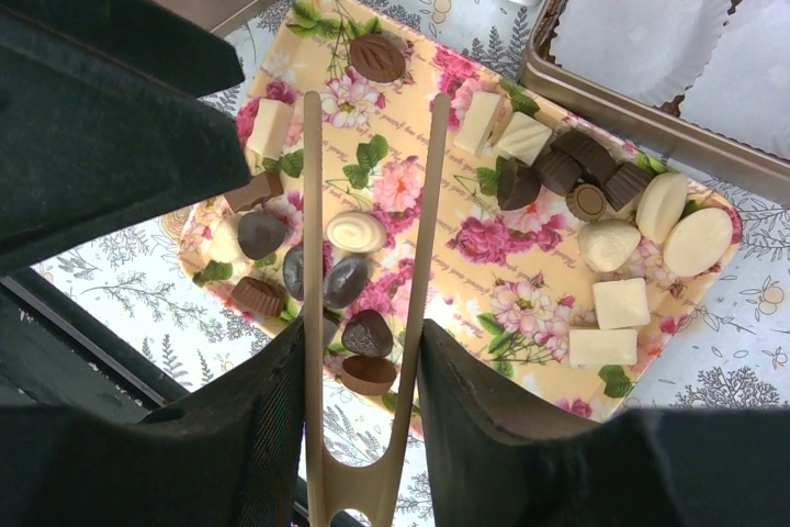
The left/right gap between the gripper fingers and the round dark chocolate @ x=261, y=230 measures seven centimetres left.
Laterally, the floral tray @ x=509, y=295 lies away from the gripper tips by nine centimetres right.
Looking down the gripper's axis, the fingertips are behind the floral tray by nine centimetres.
